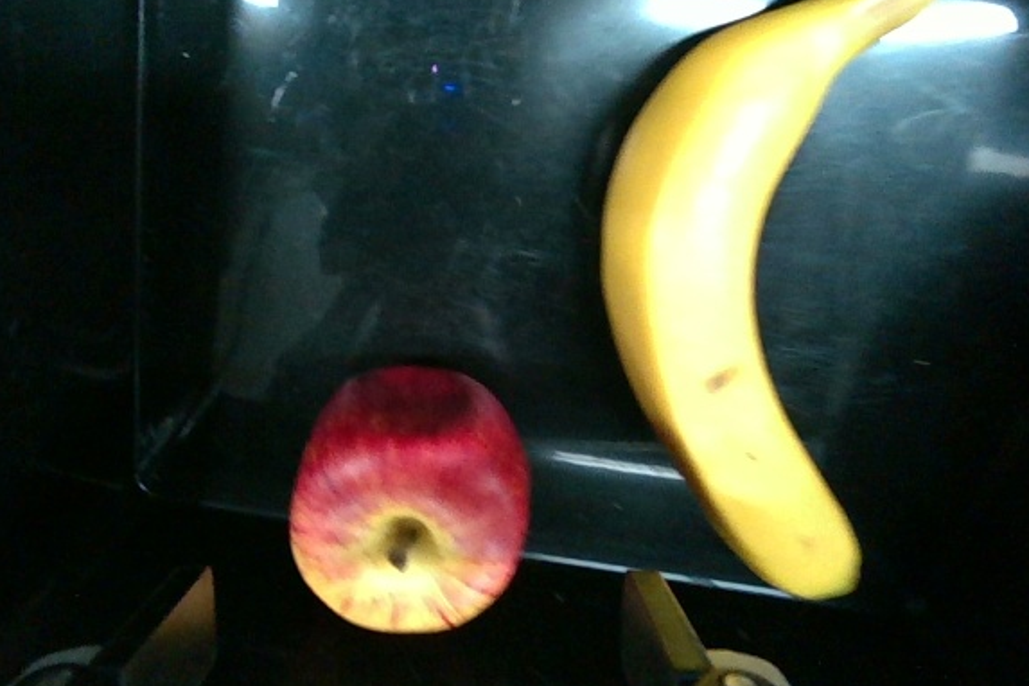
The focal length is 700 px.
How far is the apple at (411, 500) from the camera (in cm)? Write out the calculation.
Actual span ≈ 6.1 cm
Opposite edges: (291, 500), (528, 500)
Apparent span = 528 − 291 = 237 px
Distance = focal length × actual span ÷ apparent span = 700 × 6.1 ÷ 237 = 18.0 cm
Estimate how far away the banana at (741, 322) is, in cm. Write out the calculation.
Actual span ≈ 14.6 cm
Opposite edges: (714, 525), (783, 9)
Apparent span = √((783 − 714)² + (525 − 9)²) = 521 px
Distance = focal length × actual span ÷ apparent span = 700 × 14.6 ÷ 521 = 19.6 cm
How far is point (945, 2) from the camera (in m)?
0.18
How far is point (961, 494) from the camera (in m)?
0.24
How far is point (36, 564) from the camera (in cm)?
19.2
